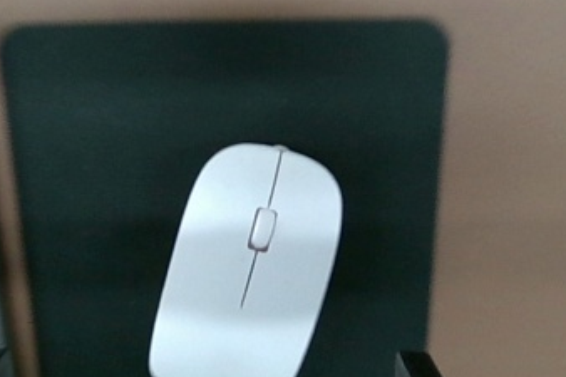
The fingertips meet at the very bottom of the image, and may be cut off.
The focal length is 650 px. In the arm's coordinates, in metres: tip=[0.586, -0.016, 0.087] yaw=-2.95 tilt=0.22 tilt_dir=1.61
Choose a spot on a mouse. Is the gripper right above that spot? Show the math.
Mouse: at (245, 273)
Going straight down, the gripper lands at: (225, 219)
Offset right in the picture ≈ 0.007 m
Offset up in the picture ≈ -0.022 m
Picture right, in the arm's axes = (cos(yaw), sin(yaw)) = (cos(-2.95), sin(-2.95)) = (-0.982, -0.190)
Picture up, in the arm's axes = (-sin(yaw), cos(yaw)) = (0.190, -0.982)
Move = offset right * picture right + offset up * picture up = 0.007 * (-0.982, -0.190) + (-0.022) * (0.190, -0.982) = (-0.011, 0.020) m
Target = tip + move = (0.586, -0.016) + (-0.011, 0.020) = (0.575, 0.004) m
Length of the move = sqrt((-0.011)^2 + 0.020^2) = 0.023 m
Lined up (within 0.02 m)? 0.023 >= 0.02, so no
